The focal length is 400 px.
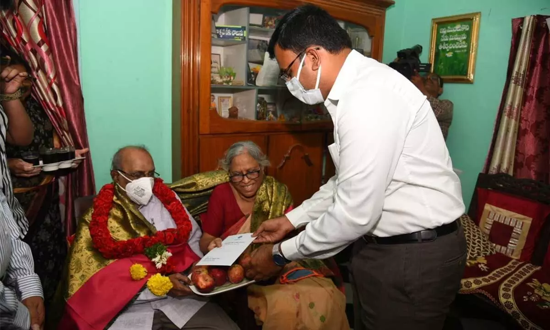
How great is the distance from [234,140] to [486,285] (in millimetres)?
1724

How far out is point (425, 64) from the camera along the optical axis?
308cm

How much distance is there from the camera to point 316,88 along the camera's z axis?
130 cm

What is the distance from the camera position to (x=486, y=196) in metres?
2.64

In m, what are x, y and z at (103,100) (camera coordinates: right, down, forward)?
(-1.08, -0.40, 2.52)

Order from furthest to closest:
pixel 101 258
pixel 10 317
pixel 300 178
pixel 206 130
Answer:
pixel 300 178, pixel 206 130, pixel 101 258, pixel 10 317

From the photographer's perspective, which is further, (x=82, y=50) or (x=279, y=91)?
(x=279, y=91)

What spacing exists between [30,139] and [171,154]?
0.95 meters

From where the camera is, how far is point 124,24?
2.48 metres

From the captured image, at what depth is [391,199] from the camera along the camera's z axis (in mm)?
1208

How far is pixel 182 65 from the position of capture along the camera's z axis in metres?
2.48

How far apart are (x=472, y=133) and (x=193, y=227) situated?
7.30ft

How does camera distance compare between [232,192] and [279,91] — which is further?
[279,91]

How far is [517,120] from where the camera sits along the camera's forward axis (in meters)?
2.71

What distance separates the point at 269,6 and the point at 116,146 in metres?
1.37

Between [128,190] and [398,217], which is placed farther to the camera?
[128,190]

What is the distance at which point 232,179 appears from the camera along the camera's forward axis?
2.21 m

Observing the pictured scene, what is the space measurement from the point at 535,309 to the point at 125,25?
273 centimetres

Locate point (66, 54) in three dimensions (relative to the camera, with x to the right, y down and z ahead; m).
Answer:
(-1.14, -0.60, 2.19)

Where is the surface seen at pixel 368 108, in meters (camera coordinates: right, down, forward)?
(0.25, -0.15, 1.06)

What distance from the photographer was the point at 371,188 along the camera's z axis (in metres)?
1.08

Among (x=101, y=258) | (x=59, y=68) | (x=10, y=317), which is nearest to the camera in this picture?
(x=10, y=317)

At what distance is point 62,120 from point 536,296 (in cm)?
266
